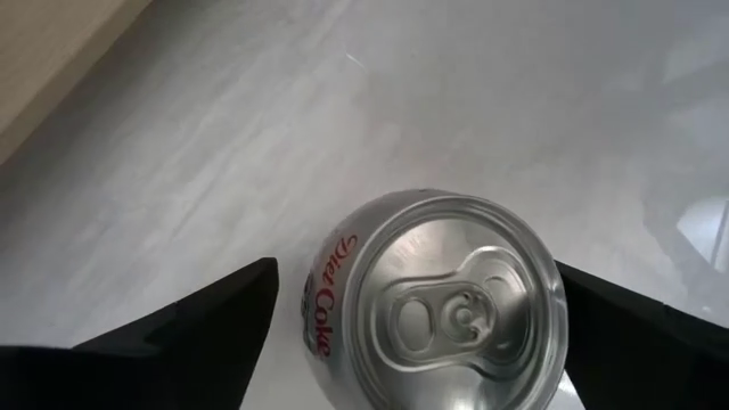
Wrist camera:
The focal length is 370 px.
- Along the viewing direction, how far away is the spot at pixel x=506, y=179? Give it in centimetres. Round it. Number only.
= 24
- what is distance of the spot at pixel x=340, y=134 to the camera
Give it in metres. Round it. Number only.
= 0.21
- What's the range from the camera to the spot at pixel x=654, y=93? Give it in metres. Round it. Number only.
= 0.29
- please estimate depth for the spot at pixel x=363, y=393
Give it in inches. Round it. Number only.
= 3
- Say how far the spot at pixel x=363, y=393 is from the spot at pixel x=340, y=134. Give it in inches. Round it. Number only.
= 6
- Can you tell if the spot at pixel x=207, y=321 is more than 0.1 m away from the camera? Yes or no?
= No
